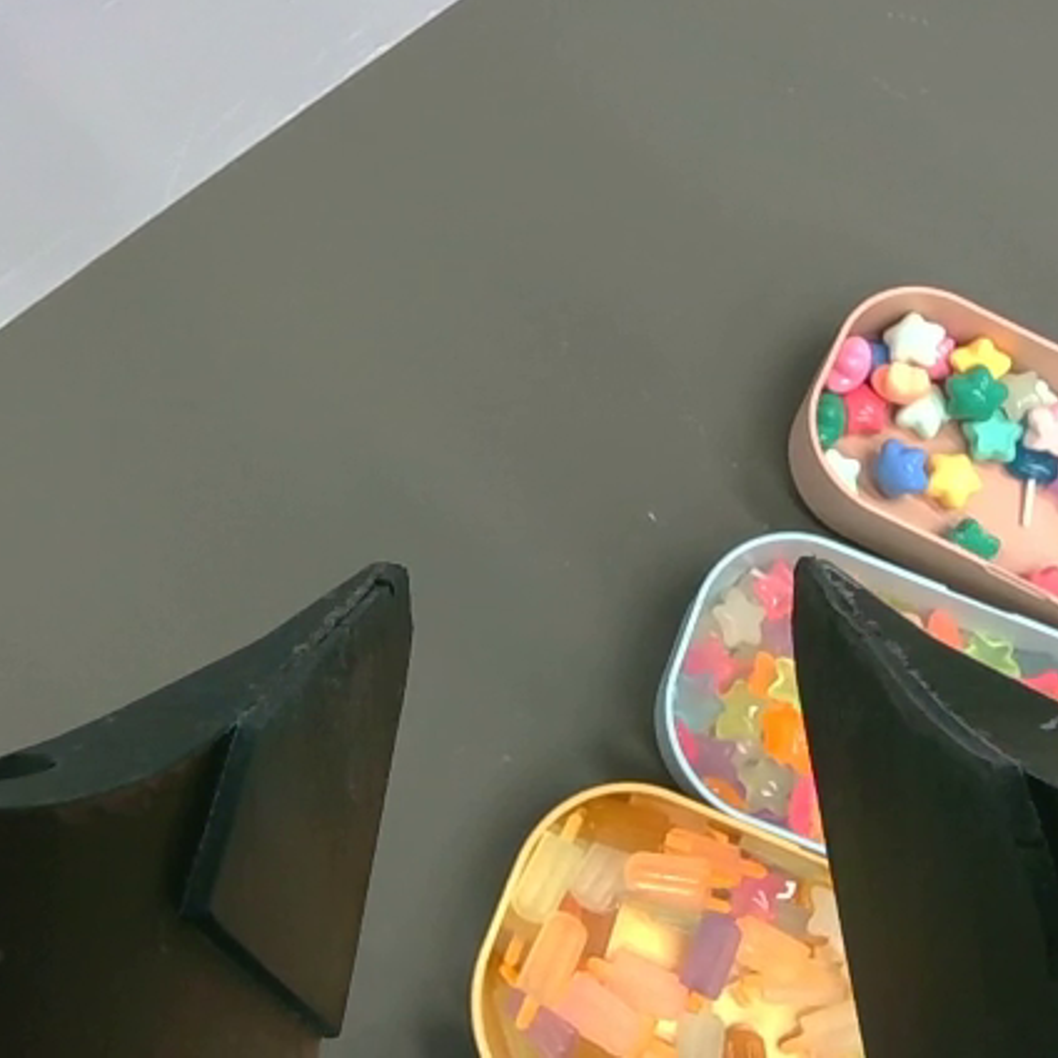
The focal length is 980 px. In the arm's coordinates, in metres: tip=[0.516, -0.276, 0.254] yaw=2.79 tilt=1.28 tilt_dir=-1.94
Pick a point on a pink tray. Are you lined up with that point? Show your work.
Pink tray: pixel (904, 527)
Spot straight below the gripper: (566, 761)
Offset right in the image ≈ 0.120 m
Offset up in the image ≈ 0.078 m
Image right, in the arm's axes = (cos(yaw), sin(yaw)) = (cos(2.79), sin(2.79)) = (-0.939, 0.344)
Image up, in the arm's axes = (-sin(yaw), cos(yaw)) = (-0.344, -0.939)
Move = offset right × image right + offset up × image up = 0.120 × (-0.939, 0.344) + 0.078 × (-0.344, -0.939) = (-0.140, -0.032) m
Goal = tip + move = (0.516, -0.276) + (-0.140, -0.032) = (0.376, -0.308) m
Distance to move = √((-0.140)² + (-0.032)²) = 0.144 m
Lined up (within 0.02 m)? 0.144 ≥ 0.02, so no
